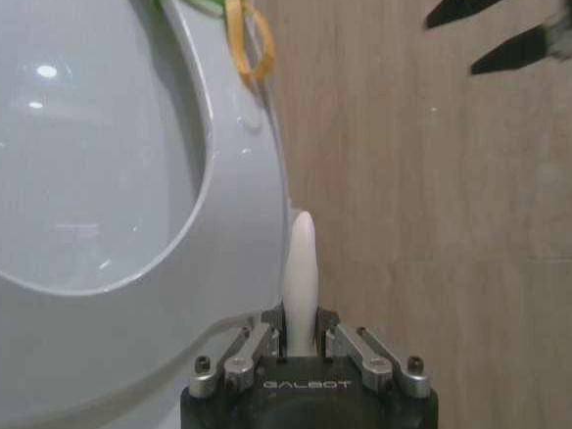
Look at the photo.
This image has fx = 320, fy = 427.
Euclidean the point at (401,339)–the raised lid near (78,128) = 0.54 m
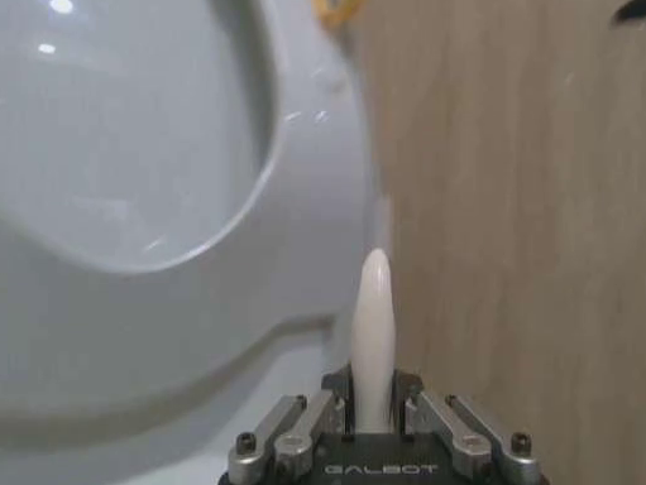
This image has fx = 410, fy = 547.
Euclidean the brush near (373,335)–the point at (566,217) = 0.47 m
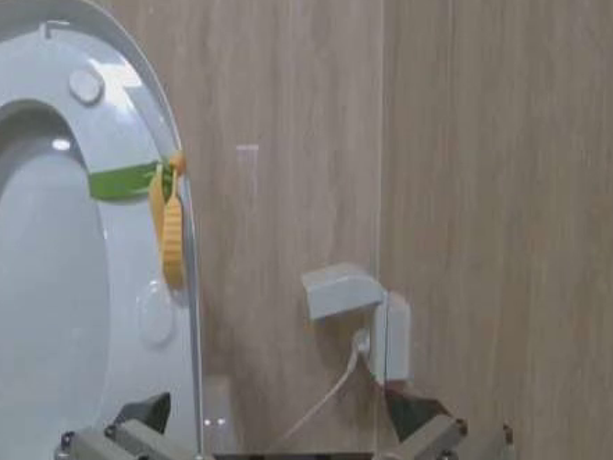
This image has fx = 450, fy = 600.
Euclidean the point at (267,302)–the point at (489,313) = 0.37 m
